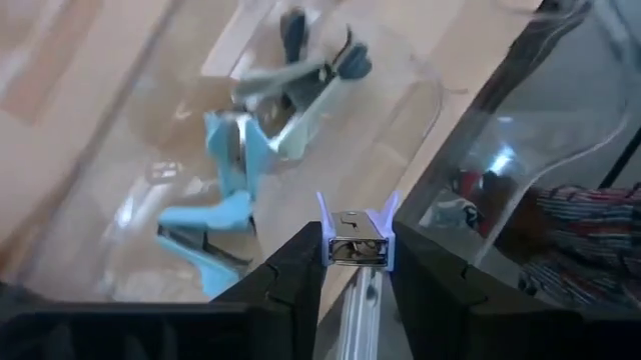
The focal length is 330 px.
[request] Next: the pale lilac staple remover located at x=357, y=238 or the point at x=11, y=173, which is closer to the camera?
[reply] the pale lilac staple remover located at x=357, y=238
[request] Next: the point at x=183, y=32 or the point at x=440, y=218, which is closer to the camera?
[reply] the point at x=183, y=32
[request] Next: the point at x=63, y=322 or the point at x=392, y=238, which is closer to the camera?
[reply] the point at x=63, y=322
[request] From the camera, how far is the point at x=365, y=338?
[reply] 22.2 centimetres
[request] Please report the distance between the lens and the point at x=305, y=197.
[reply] 21.6 centimetres
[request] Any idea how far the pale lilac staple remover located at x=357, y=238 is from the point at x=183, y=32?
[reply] 15.1 centimetres
